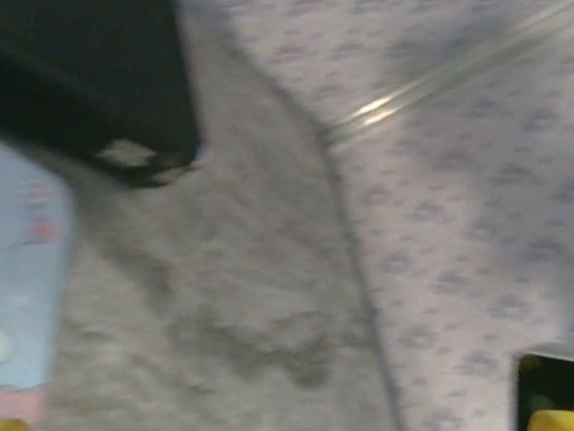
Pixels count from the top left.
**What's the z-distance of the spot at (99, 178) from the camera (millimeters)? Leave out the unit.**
427

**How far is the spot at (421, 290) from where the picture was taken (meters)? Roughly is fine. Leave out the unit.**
0.84

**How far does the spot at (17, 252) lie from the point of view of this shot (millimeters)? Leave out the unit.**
245

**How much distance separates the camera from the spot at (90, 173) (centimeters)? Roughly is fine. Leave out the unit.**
42

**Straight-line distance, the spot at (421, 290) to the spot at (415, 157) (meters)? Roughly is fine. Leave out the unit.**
0.21

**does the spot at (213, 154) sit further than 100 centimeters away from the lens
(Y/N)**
N

